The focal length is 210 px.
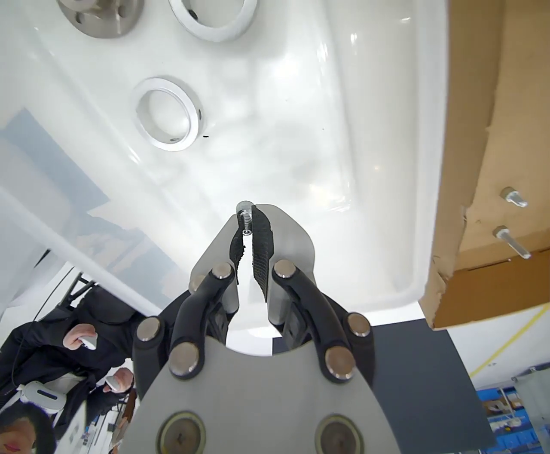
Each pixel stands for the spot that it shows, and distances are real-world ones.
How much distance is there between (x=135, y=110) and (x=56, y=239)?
98 millimetres

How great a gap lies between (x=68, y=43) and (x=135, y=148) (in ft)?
0.259

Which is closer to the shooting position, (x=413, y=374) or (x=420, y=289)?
(x=420, y=289)

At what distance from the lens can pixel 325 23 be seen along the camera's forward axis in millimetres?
114

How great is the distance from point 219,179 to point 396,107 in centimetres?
15.2

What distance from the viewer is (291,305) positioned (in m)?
0.082

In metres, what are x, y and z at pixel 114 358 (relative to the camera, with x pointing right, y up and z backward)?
(-0.624, -0.593, -0.848)

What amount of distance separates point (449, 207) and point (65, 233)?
0.841 ft

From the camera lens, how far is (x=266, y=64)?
0.130 metres

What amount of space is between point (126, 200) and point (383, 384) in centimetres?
97.8

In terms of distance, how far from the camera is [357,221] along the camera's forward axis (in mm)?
213

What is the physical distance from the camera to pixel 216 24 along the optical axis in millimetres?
117

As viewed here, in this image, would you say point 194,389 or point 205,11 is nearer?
point 194,389

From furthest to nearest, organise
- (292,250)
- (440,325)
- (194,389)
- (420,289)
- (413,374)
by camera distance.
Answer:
(413,374) → (440,325) → (420,289) → (292,250) → (194,389)

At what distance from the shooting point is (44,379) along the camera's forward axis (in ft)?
2.296

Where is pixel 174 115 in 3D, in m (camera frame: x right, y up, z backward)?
(-0.066, 0.078, -0.155)

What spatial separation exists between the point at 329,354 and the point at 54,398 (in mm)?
1189

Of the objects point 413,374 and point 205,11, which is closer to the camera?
point 205,11

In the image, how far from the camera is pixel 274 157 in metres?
0.171

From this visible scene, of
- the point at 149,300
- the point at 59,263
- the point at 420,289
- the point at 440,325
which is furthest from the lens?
the point at 59,263

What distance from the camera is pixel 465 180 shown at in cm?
11.3

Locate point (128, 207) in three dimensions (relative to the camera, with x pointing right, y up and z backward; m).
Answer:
(-0.142, 0.013, -0.220)

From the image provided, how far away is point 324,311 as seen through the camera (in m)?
0.071
